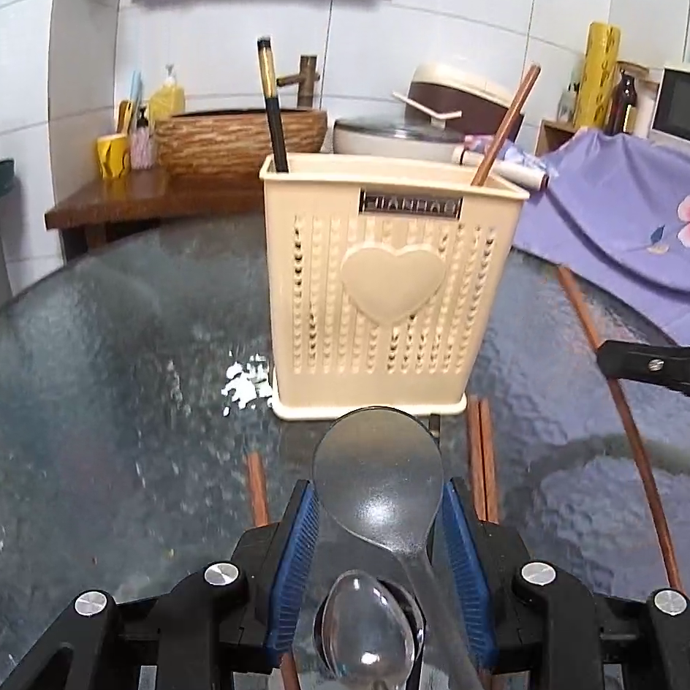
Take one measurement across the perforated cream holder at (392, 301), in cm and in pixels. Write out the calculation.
Actual size ≈ 12.9 cm
Opposite edges: (270, 288), (499, 280)
Size in pixels = √((499 - 270)² + (288 - 280)²) = 229 px
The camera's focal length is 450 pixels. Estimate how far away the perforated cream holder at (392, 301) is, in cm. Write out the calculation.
Distance = focal length × actual size / size in pixels = 450 × 12.9 / 229 = 25.3 cm
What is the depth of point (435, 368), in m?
0.284
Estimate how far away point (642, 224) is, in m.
0.797
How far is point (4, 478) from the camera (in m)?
0.206
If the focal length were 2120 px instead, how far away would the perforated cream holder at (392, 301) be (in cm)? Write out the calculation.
Distance = focal length × actual size / size in pixels = 2120 × 12.9 / 229 = 119.4 cm
